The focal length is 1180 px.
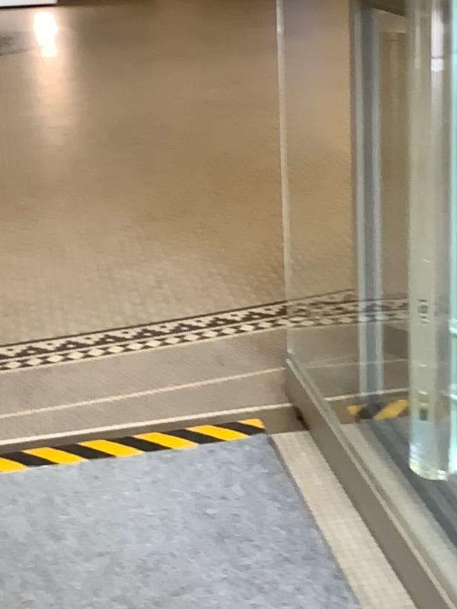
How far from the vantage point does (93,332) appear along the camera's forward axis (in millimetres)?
3836

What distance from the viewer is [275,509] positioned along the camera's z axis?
2.77m

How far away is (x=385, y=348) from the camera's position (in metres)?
3.48

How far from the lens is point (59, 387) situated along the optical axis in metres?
3.46

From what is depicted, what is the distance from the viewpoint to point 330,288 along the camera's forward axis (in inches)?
160

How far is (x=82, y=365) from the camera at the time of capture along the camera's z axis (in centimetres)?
360

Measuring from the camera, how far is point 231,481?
9.50 feet
